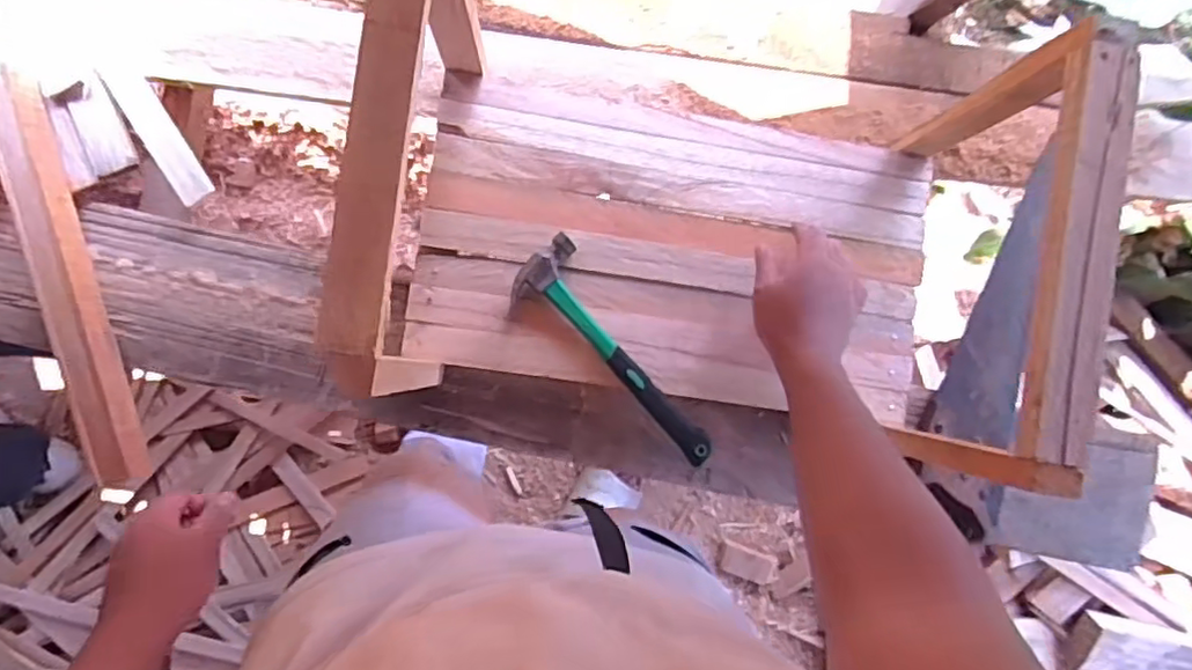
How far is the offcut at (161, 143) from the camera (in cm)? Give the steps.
Endpoints: (108, 61), (200, 203)
Real size ≈ 16.6 cm
Size in pixels = √((200 - 108)² + (203 - 61)²) = 169 px
Focal length ≈ 710 px
Depth = focal length · real size / size in pixels = 710 · 16.6 / 169 = 69.7 cm
